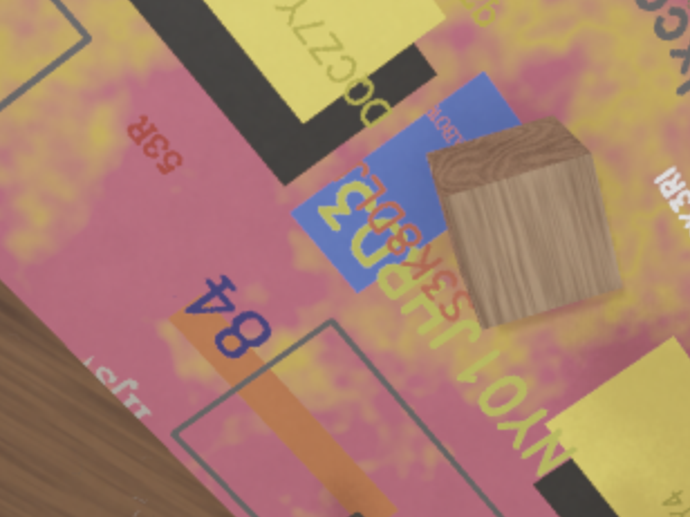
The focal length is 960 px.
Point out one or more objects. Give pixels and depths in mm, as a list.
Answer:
- cube [525,220]: 249 mm

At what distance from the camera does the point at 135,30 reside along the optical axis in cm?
26.5

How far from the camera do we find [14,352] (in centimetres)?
30.4

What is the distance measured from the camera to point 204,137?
0.278m

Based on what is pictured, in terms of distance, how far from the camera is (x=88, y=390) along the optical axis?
310mm
